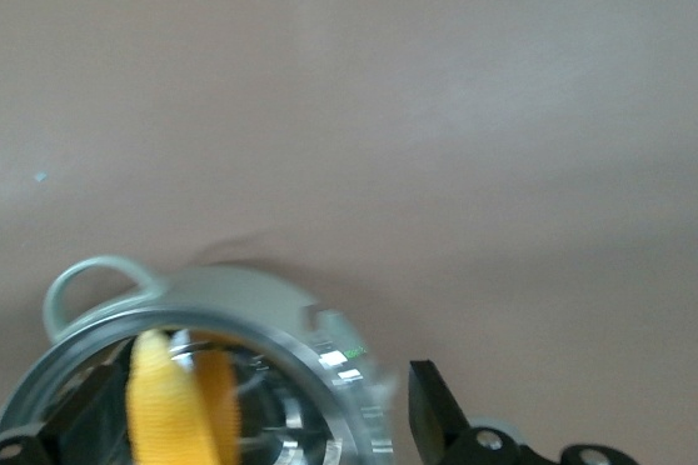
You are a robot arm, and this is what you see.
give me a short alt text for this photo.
a black gripper by a yellow corn-like object at the opening of a pale green pot on a brown surface.

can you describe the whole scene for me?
a round, pale grey-green container with a shiny metal rim and a loop handle sits on a plain brownish surface. a yellow, corn-like object is at its opening, next to a black gripper finger. another black gripper part is at the bottom right, and the rest of the surface is mostly empty.

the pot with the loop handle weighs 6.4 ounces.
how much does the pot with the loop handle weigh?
6.4 ounces

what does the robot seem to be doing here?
putting corn in or taking it out of a pot

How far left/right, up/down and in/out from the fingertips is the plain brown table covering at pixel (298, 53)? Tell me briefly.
About 0.01 m right, 0.15 m up and 0.25 m forward.

